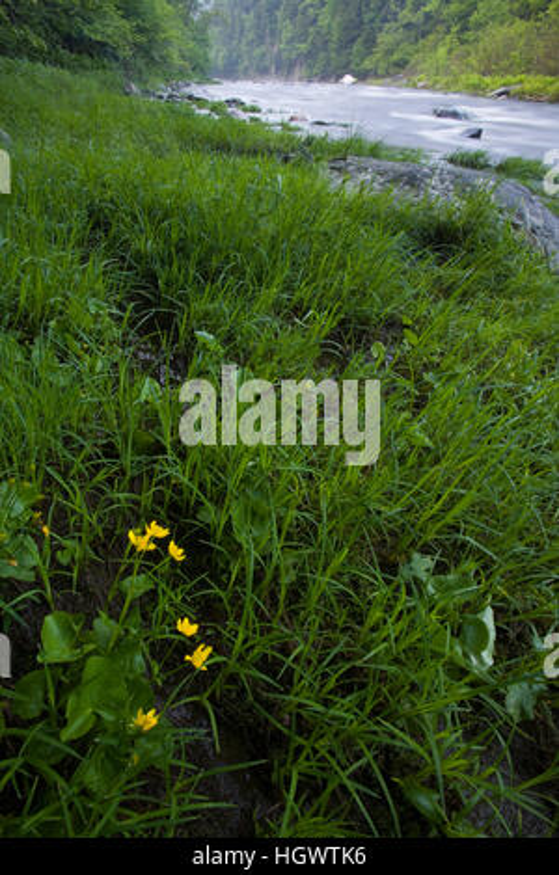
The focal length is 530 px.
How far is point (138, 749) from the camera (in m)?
0.592
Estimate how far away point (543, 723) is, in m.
0.780
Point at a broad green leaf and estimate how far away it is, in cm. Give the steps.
Pixel: (479, 639)
Endpoints: (479, 667), (487, 607)
Apparent size = sqrt((487 - 479)**2 + (667 - 607)**2) = 61 px
Real size ~ 8.5 cm
Distance = focal length * real size / apparent size = 530 * 8.5 / 61 = 73.9 cm
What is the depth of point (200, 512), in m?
0.858
